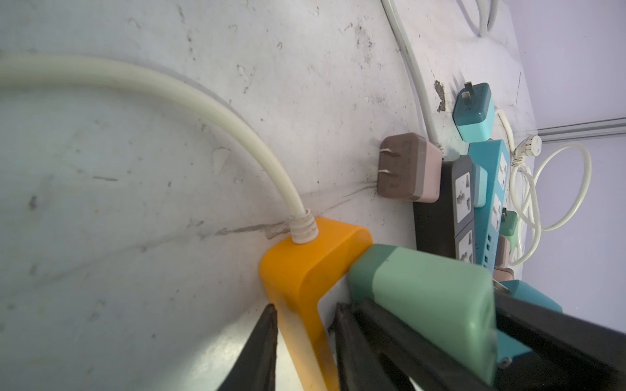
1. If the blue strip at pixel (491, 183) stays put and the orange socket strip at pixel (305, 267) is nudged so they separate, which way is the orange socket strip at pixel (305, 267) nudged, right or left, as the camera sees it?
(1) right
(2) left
2
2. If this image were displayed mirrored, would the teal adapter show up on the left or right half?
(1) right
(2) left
2
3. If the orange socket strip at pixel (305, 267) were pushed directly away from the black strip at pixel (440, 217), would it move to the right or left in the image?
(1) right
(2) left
2
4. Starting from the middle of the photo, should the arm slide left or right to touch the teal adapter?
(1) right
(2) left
1
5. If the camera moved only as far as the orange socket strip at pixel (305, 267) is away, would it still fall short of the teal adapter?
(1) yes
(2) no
1
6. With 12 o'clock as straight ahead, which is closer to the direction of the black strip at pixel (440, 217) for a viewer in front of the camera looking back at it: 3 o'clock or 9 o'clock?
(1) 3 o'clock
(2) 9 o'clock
2
